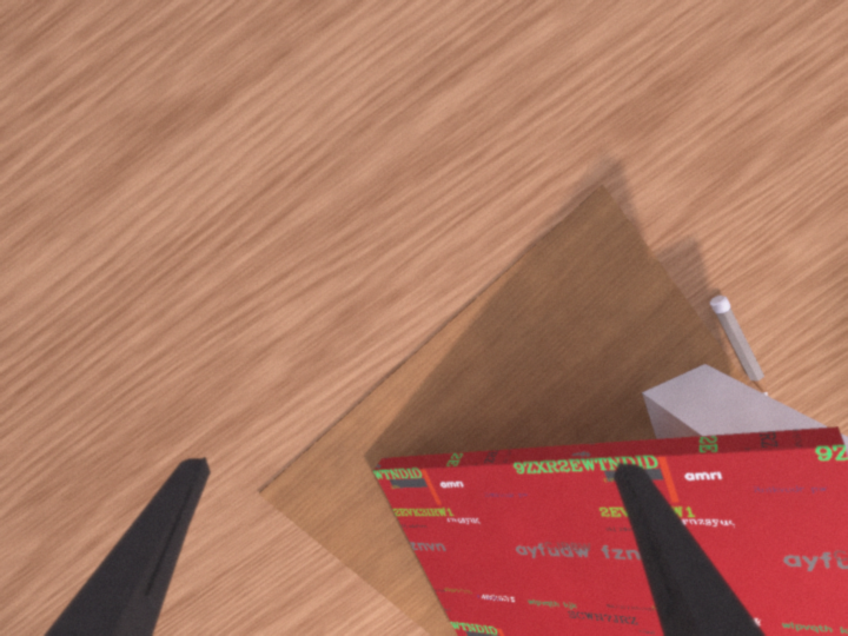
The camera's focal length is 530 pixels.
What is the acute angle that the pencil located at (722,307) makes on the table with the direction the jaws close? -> 54°
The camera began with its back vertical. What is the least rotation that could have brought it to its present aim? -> 73°
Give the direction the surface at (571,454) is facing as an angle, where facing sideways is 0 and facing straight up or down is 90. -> 1°
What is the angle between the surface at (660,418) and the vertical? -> 0°
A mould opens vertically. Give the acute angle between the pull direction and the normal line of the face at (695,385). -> 90°
